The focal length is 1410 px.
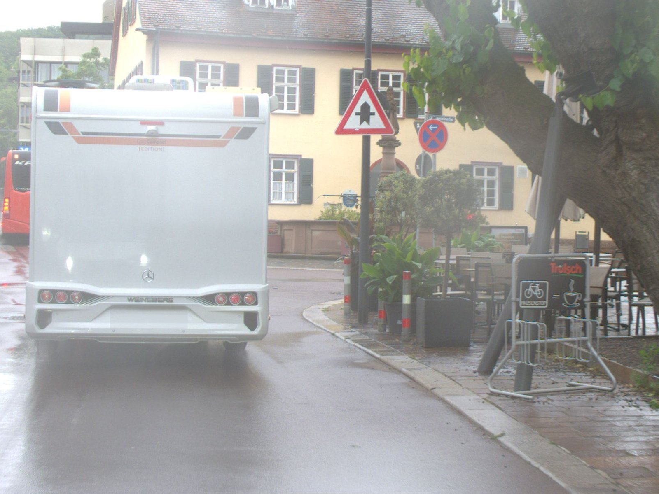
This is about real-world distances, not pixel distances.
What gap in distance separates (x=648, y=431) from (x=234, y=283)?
4.44 m

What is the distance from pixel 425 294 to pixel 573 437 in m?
7.09

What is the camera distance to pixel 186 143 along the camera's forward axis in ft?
41.7

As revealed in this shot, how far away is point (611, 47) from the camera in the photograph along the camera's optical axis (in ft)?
35.1

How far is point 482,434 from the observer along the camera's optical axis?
994 centimetres

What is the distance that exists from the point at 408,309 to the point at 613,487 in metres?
8.72

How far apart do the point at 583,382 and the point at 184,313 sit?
361cm

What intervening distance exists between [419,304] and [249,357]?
237cm

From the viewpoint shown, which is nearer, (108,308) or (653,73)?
(653,73)

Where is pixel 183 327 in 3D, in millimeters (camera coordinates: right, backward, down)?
(-1310, -12690, 721)

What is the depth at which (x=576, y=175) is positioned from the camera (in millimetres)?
11925

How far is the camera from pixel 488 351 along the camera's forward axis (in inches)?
590

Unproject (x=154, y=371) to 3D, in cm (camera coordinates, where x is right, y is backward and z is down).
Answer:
(-156, -1262, 110)

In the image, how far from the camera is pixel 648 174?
11533 mm

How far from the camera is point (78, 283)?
41.4 feet

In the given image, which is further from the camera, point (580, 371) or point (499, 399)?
point (580, 371)

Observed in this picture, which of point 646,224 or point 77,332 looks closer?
point 646,224

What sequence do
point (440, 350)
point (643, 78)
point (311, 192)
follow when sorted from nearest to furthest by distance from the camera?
point (643, 78) → point (440, 350) → point (311, 192)

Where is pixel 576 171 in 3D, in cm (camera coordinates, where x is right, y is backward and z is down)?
(208, -1192, -63)

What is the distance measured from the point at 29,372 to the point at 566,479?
582 cm

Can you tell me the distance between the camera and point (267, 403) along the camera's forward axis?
11026 mm

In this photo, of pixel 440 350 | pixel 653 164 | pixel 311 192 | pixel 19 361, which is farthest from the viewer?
pixel 311 192

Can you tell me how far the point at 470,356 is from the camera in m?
14.4
